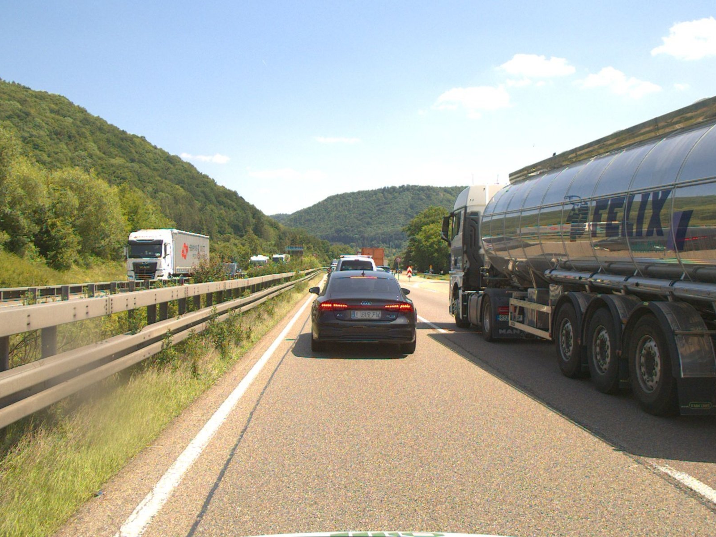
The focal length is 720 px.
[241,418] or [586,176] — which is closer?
[241,418]

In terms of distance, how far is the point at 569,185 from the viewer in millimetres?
11295

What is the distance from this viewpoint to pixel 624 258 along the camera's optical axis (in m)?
9.13

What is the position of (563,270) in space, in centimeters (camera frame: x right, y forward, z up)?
(325, 1148, -3)

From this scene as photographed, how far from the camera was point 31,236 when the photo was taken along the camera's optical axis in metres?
63.6

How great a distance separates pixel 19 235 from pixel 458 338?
54984mm

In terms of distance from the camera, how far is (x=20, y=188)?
5833 cm

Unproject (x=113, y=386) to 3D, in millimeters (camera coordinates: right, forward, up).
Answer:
(-2591, 7632, -1193)

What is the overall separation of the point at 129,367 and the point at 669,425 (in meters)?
5.48

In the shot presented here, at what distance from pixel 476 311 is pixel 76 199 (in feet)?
190

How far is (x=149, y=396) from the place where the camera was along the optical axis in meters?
7.40

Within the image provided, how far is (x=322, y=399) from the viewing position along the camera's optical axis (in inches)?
328

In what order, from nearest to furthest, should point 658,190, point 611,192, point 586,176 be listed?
point 658,190, point 611,192, point 586,176

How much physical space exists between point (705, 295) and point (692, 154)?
149 centimetres

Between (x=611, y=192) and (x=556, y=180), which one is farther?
(x=556, y=180)

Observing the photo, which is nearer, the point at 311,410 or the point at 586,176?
the point at 311,410

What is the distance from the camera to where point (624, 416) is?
760 centimetres

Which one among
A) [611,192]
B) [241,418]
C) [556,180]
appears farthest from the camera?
[556,180]

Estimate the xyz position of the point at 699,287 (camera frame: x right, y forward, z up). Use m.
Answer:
(3.38, 7.21, -0.18)

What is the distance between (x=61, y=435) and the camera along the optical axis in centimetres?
550

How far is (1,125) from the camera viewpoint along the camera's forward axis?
5156 centimetres

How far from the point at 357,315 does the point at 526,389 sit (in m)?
3.26

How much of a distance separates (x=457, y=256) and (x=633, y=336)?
1101 centimetres
